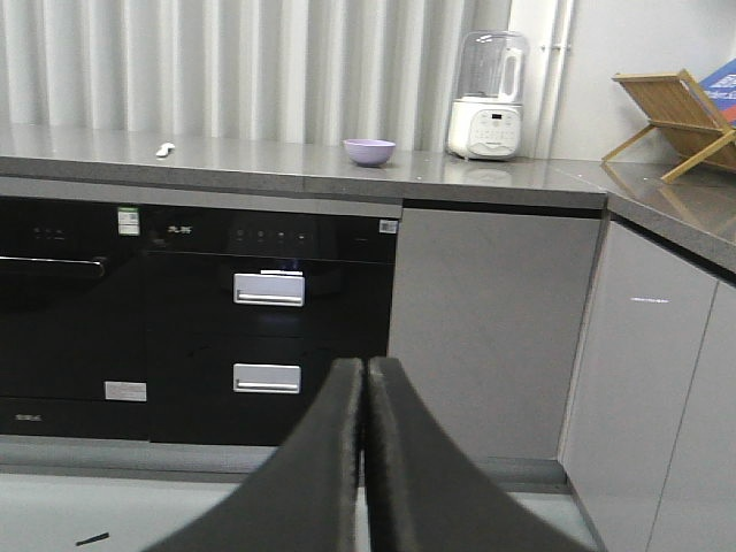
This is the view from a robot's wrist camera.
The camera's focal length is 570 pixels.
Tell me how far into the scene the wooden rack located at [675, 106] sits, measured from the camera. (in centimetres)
153 centimetres, roughly.
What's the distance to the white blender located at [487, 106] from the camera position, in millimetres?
Maybe 1644 millimetres.
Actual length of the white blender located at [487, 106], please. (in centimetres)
Probably 36 centimetres.
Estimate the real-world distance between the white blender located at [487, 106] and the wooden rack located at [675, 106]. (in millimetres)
Looks like 488 millimetres.
